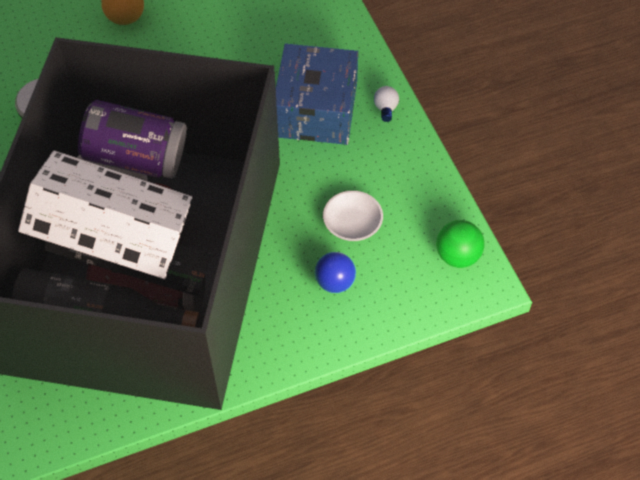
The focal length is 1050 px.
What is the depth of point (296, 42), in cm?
169.7
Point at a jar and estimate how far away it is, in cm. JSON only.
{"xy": [131, 139], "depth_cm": 133.6}
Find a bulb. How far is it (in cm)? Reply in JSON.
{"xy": [386, 102], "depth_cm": 159.1}
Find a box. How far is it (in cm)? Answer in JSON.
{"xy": [316, 93], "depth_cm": 154.1}
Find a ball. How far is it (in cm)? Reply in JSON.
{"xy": [460, 243], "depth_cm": 142.1}
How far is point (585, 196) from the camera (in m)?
2.466
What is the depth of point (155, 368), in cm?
128.1
